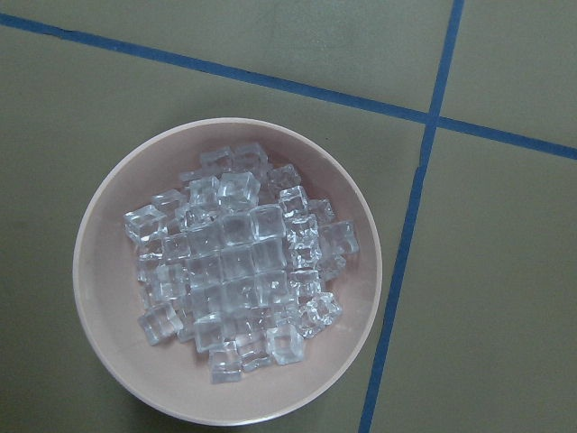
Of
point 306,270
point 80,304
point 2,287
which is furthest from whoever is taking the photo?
point 2,287

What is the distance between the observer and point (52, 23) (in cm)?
36.6

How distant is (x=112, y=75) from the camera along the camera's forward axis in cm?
36.8

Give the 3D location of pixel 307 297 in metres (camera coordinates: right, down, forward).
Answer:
(0.014, 0.063, 0.322)

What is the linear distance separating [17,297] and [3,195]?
0.295 feet

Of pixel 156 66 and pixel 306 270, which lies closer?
pixel 306 270

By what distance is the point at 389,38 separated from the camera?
377 millimetres

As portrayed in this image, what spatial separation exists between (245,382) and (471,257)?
226 mm

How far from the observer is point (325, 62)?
1.228ft

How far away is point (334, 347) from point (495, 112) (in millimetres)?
257

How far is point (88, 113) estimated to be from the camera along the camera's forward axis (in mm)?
367

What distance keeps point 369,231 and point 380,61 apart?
178 millimetres

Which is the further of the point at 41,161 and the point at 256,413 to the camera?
the point at 41,161

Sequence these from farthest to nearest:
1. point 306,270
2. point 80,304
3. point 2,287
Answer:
point 2,287 → point 306,270 → point 80,304

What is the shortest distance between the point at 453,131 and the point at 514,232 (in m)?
0.107

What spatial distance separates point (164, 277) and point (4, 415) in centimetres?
20.1

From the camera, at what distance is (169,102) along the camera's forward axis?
0.369m

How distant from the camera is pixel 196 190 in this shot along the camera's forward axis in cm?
31.0

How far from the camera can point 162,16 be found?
1.214ft

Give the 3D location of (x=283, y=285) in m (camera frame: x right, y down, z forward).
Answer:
(-0.005, 0.053, 0.317)

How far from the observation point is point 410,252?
0.375 meters

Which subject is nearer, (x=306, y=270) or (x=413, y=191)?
(x=306, y=270)

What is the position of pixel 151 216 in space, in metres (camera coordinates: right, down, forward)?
(-0.106, 0.001, 0.322)
